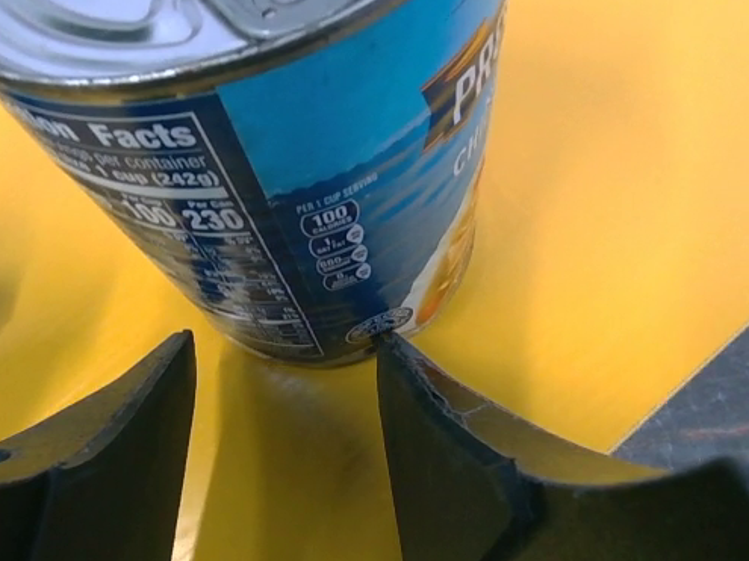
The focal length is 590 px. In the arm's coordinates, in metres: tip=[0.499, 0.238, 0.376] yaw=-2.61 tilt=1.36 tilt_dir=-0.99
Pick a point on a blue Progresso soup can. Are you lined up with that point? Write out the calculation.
Blue Progresso soup can: at (267, 89)
Spot straight below the gripper: (284, 351)
Offset right in the image ≈ 0.017 m (as if seen from straight overhead; perspective puts the point's pixel left of the landing spot)
Offset up in the image ≈ -0.004 m
Image right, in the arm's axes = (cos(yaw), sin(yaw)) = (cos(-2.61), sin(-2.61)) = (-0.862, -0.507)
Image up, in the arm's axes = (-sin(yaw), cos(yaw)) = (0.507, -0.862)
Move = offset right × image right + offset up × image up = 0.017 × (-0.862, -0.507) + (-0.004) × (0.507, -0.862) = (-0.017, -0.005) m
Target = tip + move = (0.499, 0.238) + (-0.017, -0.005) = (0.482, 0.233) m
Distance to move = √((-0.017)² + (-0.005)²) = 0.018 m
Lined up (within 0.02 m)? 0.018 < 0.02, so yes
